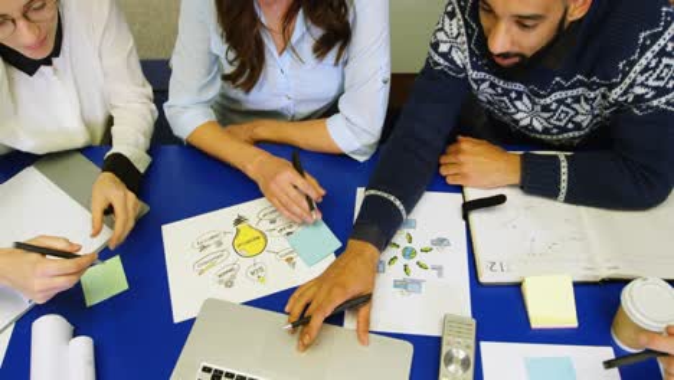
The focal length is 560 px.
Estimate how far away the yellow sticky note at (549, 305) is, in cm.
94.2
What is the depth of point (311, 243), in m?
1.059
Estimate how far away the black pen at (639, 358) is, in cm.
83.9
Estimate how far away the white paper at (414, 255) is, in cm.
100.3
